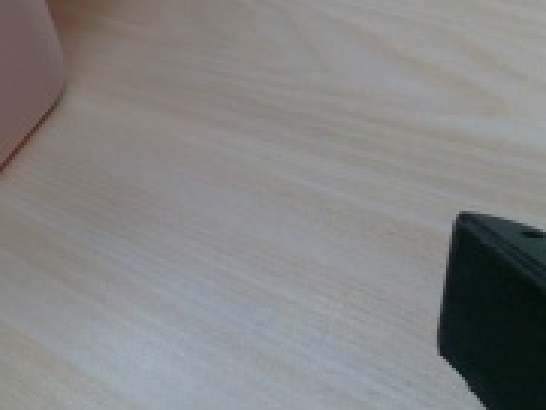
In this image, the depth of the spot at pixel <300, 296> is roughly 0.181 m.
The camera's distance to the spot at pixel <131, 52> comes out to 0.238 m.
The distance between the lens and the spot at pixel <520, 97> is 0.215 m.
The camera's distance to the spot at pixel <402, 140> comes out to 0.209 m.
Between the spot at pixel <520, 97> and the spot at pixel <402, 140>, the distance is 0.038 m.
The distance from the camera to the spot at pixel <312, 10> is 0.243 m.
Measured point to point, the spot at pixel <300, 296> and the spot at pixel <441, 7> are 0.120 m apart.
